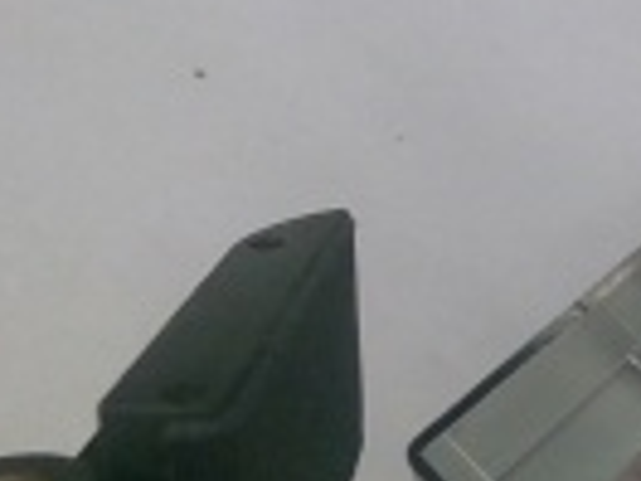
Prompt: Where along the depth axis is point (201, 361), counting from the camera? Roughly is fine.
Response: About 8 cm

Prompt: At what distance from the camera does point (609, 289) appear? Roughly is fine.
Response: About 16 cm

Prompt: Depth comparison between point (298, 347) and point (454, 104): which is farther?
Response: Point (454, 104)

